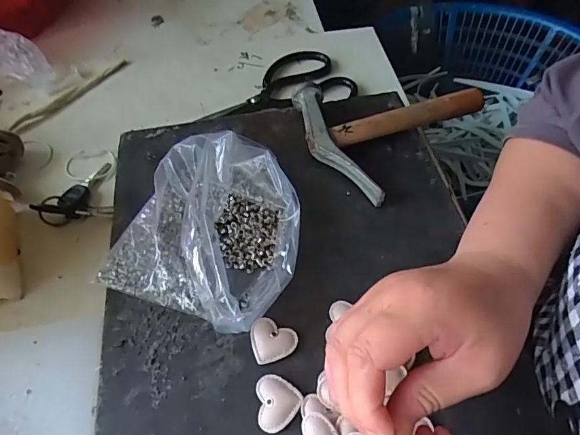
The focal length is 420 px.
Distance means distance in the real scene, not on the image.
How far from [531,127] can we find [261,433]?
300 mm

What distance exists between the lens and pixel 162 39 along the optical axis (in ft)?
1.946

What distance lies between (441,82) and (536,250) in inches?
26.99

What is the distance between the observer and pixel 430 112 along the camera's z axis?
401 mm

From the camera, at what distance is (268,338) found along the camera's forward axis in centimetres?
30.0

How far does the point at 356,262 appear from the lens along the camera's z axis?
0.339m

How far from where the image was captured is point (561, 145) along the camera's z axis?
0.295 meters

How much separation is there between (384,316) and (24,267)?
0.336 m

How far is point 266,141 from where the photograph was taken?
0.412 meters

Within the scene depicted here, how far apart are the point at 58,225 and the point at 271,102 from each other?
25.5 centimetres

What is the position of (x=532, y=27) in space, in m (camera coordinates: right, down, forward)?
(0.450, -0.353, 0.771)

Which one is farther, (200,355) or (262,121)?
(262,121)

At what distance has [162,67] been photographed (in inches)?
20.68

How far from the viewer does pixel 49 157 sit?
0.448m

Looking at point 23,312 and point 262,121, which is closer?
point 23,312

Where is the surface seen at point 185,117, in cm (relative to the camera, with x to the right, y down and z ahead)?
(-12.1, -11.7, 48.8)

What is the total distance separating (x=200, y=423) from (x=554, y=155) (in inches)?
12.02

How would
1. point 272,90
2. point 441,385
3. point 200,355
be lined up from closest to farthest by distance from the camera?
point 441,385 → point 200,355 → point 272,90

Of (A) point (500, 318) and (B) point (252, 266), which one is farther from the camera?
(B) point (252, 266)

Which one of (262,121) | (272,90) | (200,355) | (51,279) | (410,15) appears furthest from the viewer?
(410,15)

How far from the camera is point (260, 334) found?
302mm

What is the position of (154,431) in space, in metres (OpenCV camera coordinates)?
(-0.088, 0.140, 0.273)

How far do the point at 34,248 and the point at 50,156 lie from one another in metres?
0.113
